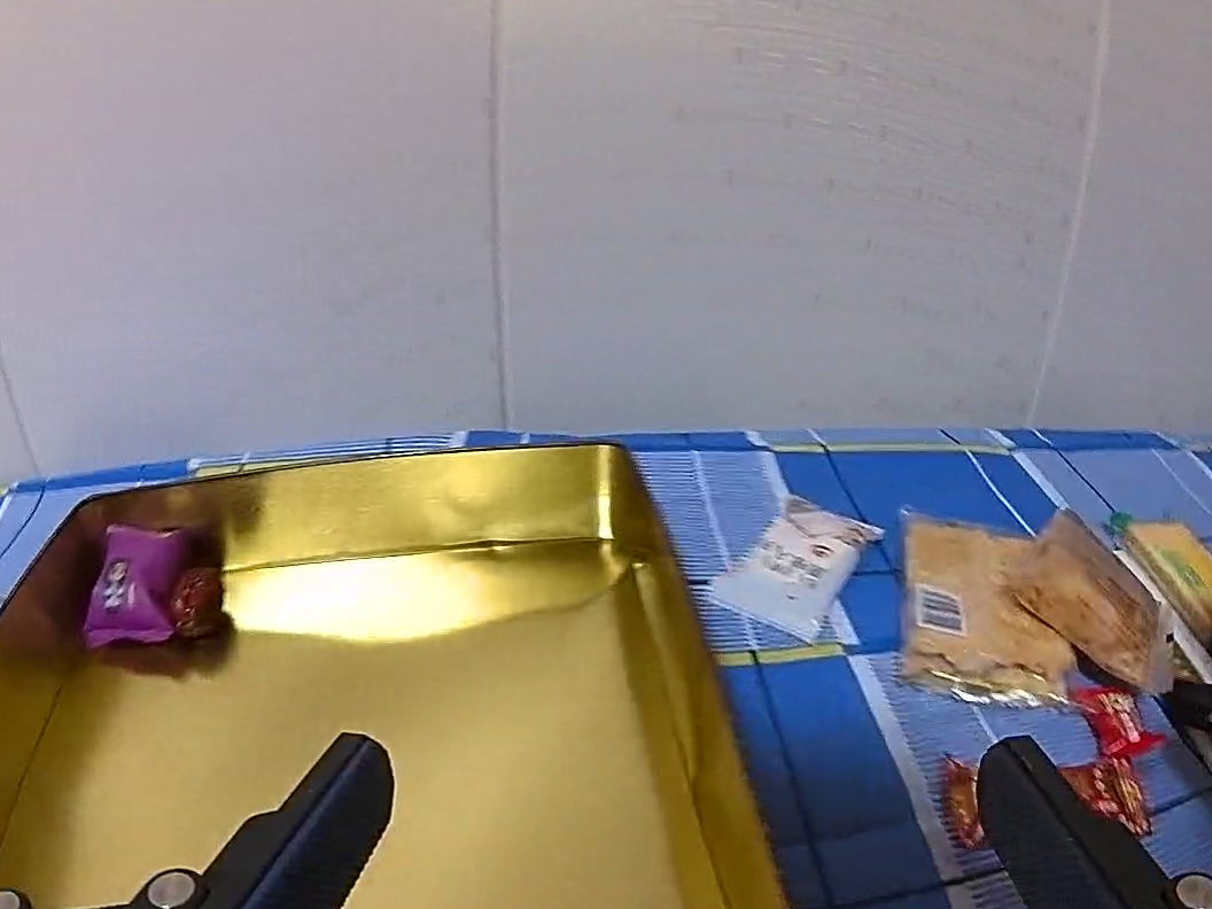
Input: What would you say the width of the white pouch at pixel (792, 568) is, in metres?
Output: Somewhere near 0.043 metres.
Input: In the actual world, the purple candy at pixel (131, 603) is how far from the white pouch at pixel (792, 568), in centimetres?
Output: About 28.9 centimetres.
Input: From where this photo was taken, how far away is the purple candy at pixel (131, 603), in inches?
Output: About 9.0 inches from the camera.
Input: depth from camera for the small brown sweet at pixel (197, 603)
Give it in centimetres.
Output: About 24.6 centimetres from the camera.
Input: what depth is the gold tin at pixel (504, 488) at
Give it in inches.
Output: About 11.9 inches.
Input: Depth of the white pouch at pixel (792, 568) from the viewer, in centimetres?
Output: Depth: 30.0 centimetres.
